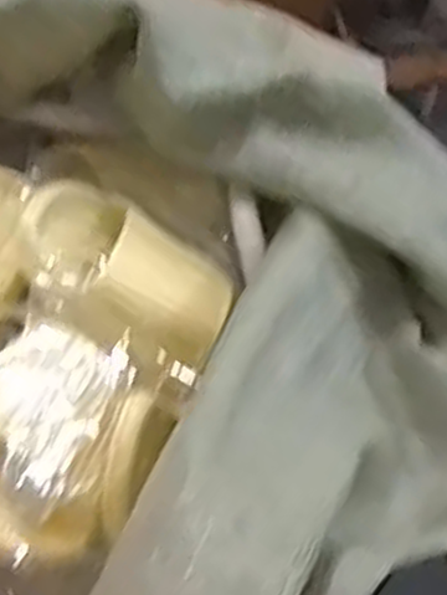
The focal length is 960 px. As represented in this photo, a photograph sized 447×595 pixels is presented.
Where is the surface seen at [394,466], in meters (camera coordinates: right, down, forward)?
(0.097, 0.096, 0.547)

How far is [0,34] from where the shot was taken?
59.6 centimetres

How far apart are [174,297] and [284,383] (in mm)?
97

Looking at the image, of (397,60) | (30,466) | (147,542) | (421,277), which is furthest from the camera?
(397,60)

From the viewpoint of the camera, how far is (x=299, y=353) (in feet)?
1.766

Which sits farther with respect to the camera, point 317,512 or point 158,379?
point 158,379

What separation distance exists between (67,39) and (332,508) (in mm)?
329

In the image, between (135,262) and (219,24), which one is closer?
(135,262)

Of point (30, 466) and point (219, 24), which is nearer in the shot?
point (30, 466)

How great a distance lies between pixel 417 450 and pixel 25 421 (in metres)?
0.234

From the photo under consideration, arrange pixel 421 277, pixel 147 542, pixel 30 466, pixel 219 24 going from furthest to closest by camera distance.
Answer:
pixel 219 24 → pixel 421 277 → pixel 30 466 → pixel 147 542

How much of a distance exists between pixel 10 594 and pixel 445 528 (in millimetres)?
243

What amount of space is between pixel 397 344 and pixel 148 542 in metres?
0.234

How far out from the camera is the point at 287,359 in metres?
0.530

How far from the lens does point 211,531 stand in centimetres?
40.9

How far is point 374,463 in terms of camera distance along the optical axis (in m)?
0.522

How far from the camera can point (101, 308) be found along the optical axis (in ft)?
1.776

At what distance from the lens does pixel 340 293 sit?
0.567 metres

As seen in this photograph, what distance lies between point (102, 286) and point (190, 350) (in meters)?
0.064

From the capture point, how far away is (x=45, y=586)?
1.458ft

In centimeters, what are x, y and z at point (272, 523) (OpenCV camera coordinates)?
(2.3, 10.1, 42.3)

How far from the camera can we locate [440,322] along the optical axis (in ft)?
1.935

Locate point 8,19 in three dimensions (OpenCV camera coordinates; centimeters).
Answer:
(-12.8, -16.2, 59.0)
